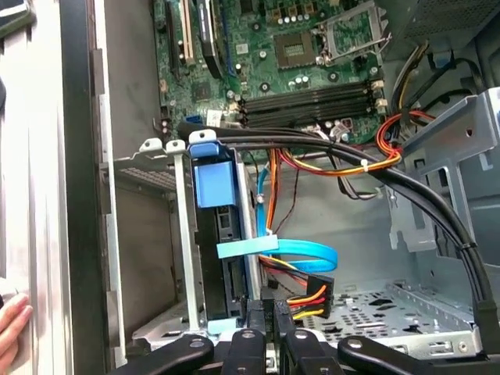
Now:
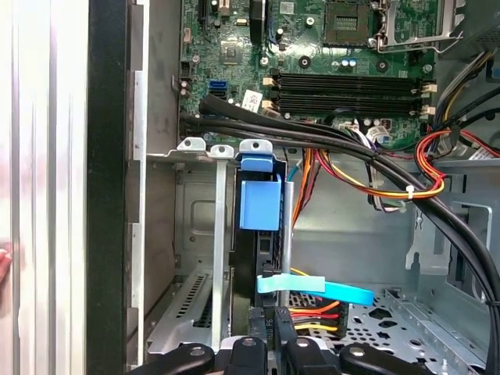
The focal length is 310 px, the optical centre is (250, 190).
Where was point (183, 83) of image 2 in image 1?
[164, 123]
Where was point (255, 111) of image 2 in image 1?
[218, 126]
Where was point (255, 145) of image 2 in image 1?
[202, 135]
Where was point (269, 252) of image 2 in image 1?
[230, 226]
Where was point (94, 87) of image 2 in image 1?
[68, 111]
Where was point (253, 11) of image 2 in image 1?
[205, 50]
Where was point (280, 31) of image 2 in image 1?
[238, 66]
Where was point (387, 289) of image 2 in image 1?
[390, 283]
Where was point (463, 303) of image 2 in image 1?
[455, 270]
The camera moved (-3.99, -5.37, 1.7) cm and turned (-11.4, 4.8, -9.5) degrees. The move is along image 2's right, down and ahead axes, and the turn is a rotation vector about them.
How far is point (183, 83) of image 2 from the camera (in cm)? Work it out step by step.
In image 1: (164, 123)
Lens distortion: small
Without the rotation = (164, 123) rotated by (11.4, -4.8, 9.5) degrees = (147, 35)
Shift in y = 35 - 83 = -48 px
Pixels from centre = 35 - 190 = -155 px
Depth = (focal length × move down - pixels from centre × move ahead) / shift = (310 × (-5.37) - (-155) × 1.7) / (-48) = (-1664.7 - (-263.5)) / (-48) = -1401.2 / (-48) = 29.2 cm
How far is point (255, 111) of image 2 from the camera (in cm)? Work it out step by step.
In image 1: (218, 126)
Lens distortion: small
Without the rotation = (218, 126) rotated by (11.4, -4.8, 9.5) degrees = (206, 50)
Shift in y = 50 - 111 = -61 px
Pixels from centre = 50 - 190 = -140 px
Depth = (focal length × move down - pixels from centre × move ahead) / shift = (310 × (-5.37) - (-140) × 1.7) / (-61) = (-1664.7 - (-238)) / (-61) = -1426.7 / (-61) = 23.4 cm
